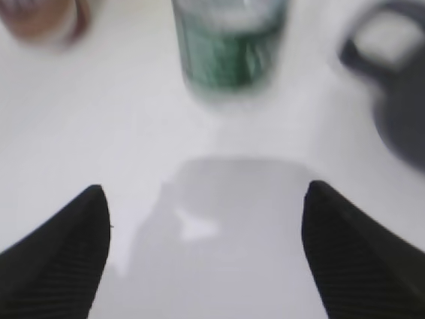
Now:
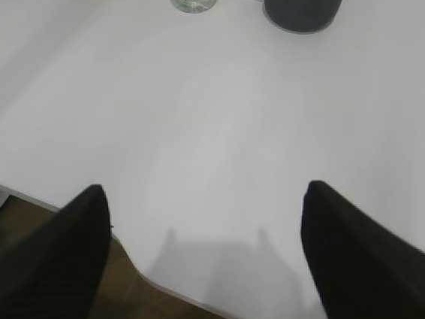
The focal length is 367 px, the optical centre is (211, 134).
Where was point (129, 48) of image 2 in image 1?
hidden
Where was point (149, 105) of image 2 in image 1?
out of view
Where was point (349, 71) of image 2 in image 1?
out of view
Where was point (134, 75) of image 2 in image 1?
hidden
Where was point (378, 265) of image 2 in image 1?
on the gripper
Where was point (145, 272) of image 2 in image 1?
out of view
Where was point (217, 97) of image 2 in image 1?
out of view
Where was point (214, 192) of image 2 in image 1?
out of view
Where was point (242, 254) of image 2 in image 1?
out of view
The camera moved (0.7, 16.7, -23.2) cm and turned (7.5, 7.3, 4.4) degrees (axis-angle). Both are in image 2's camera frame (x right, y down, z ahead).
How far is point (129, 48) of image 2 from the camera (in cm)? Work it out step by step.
Same point in image 1: hidden, so can't triangulate
Depth by eye: about 41.3 cm
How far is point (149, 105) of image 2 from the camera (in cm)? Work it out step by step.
Same point in image 1: out of view, so can't triangulate
Depth by eye: about 36.8 cm
